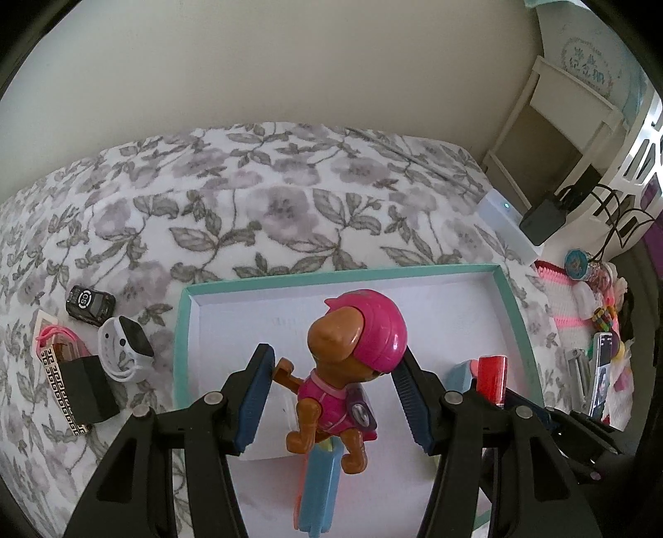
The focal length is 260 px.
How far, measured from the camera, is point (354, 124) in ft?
1.265

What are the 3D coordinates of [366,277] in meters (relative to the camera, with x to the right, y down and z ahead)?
(0.028, -0.005, 0.199)

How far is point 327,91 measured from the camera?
0.332m

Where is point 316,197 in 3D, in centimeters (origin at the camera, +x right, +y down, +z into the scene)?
(-1.4, -8.9, 25.0)

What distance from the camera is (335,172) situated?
0.291m

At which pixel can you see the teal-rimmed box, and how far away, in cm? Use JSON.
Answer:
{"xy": [520, 327], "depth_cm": 19.6}

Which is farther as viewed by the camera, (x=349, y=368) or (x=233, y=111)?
(x=233, y=111)

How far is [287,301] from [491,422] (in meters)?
0.167

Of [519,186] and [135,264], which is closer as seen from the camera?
[135,264]

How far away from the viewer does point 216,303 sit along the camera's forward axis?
0.620ft

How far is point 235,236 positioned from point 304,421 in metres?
0.184

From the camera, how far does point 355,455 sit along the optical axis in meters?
0.096

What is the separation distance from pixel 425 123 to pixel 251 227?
39.4cm

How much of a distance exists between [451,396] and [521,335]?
0.189m

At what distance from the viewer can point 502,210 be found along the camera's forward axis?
0.911 ft

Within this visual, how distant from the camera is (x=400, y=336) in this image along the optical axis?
3.64 inches

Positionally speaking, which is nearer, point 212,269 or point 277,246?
point 212,269

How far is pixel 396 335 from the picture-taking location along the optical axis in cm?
9.2
